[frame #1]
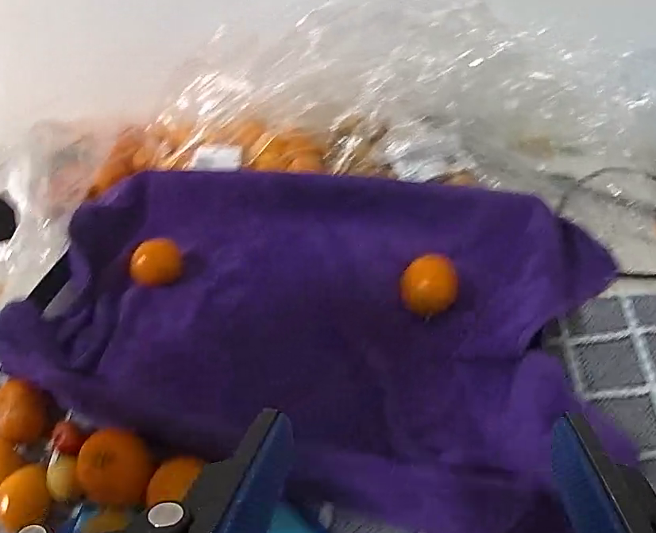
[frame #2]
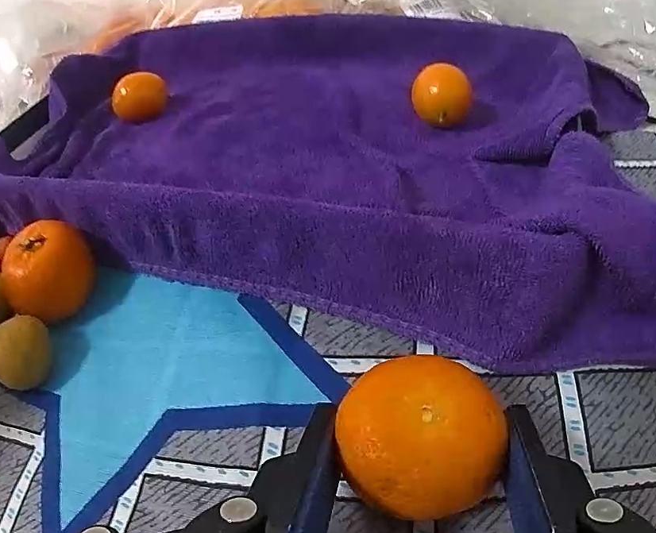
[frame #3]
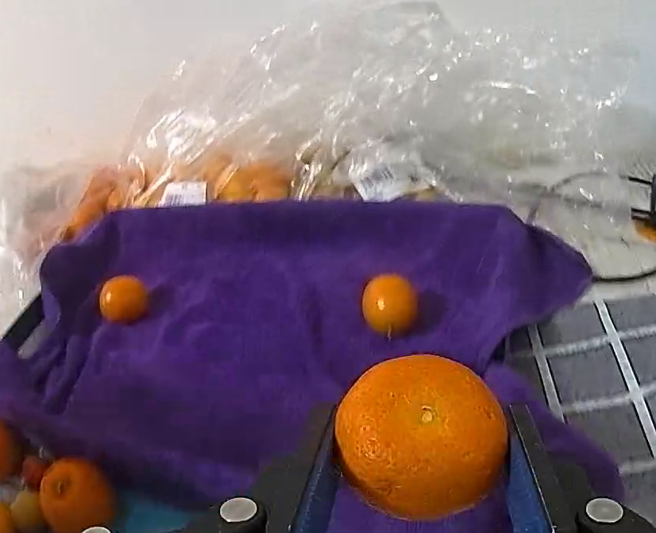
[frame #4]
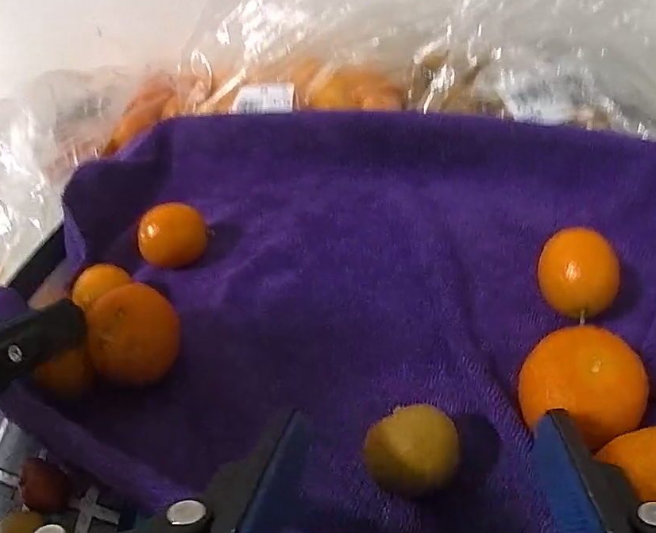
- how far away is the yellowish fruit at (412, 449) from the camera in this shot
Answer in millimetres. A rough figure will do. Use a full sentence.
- The camera is separated from the yellowish fruit at (412, 449) by 123 mm.
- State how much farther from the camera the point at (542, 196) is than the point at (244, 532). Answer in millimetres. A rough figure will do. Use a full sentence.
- Compared with the point at (244, 532), the point at (542, 196) is farther from the lens by 142 mm.
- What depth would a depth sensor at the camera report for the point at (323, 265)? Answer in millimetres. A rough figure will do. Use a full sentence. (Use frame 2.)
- The depth of the point at (323, 265) is 151 mm.
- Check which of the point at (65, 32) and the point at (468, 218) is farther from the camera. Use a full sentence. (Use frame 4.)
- Of the point at (65, 32) and the point at (468, 218), the more remote from the camera is the point at (65, 32).
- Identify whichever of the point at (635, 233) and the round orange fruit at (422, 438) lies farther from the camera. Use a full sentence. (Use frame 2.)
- Between the point at (635, 233) and the round orange fruit at (422, 438), the more distant from the lens is the point at (635, 233).
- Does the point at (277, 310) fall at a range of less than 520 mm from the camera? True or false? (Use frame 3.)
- true
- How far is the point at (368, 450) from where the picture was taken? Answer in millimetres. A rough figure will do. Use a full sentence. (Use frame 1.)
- From where the picture was taken, the point at (368, 450) is about 215 mm away.
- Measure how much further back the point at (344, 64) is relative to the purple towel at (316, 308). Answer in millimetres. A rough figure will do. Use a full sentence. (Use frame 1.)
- Compared with the purple towel at (316, 308), the point at (344, 64) is farther from the lens by 111 mm.
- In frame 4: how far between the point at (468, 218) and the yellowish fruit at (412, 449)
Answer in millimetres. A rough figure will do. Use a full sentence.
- The yellowish fruit at (412, 449) lies at a distance from the point at (468, 218) of about 127 mm.
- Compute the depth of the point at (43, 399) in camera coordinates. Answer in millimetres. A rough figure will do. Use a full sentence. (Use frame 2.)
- As far as I can tell, the point at (43, 399) is 154 mm from the camera.
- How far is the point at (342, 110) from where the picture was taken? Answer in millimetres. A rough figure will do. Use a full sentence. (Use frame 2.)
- The z-distance from the camera to the point at (342, 110) is 257 mm.
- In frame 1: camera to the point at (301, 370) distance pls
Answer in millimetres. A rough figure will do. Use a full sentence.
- The camera is separated from the point at (301, 370) by 261 mm.
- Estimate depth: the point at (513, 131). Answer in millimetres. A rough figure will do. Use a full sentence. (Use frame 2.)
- The camera sees the point at (513, 131) at a depth of 204 mm.
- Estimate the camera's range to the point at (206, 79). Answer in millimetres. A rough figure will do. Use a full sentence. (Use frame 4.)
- The point at (206, 79) lies at roughly 345 mm from the camera.
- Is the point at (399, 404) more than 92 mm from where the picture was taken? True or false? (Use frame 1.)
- true
